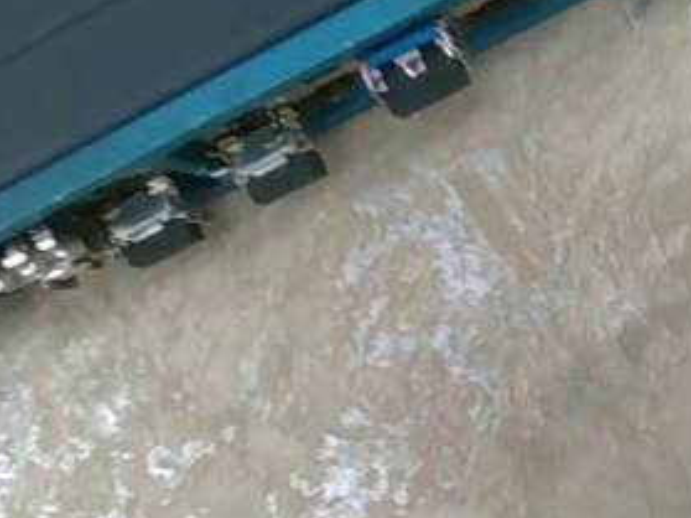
Hey, which is nearer the camera, the spot at pixel (58,162) or the spot at pixel (266,261)?
Answer: the spot at pixel (58,162)
I need the actual distance from the spot at pixel (122,149) to the spot at pixel (231,23), not the on-screen one.
Answer: ~23 mm
How far does the spot at pixel (484,197) sit from the spot at pixel (442,241)?
Answer: ~11 mm
I want to know how far the spot at pixel (484,197) is from the camera.
Answer: ~184 mm
distance camera the spot at pixel (442,241)
Answer: ~186 mm
Between the spot at pixel (58,162) and the spot at pixel (266,261), what's the distance?
Answer: ~46 mm
Which has the larger distance to the camera, the spot at pixel (122,149) or the spot at pixel (511,179)?
Answer: the spot at pixel (511,179)
Along the viewing direction, how far away is the spot at pixel (231,23)?
Answer: ~152 mm
